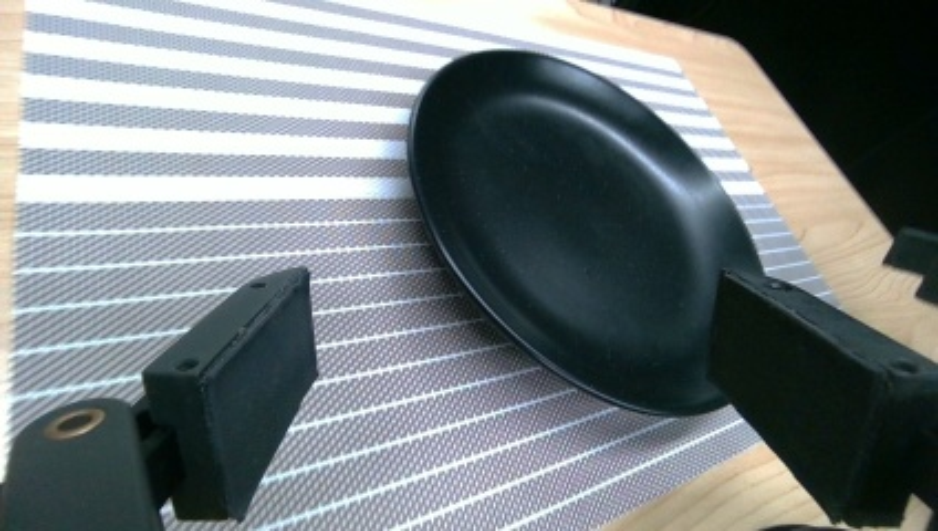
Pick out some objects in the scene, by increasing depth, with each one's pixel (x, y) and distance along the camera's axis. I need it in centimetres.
- striped placemat: [175, 155]; 18.0 cm
- black plate: [563, 204]; 25.4 cm

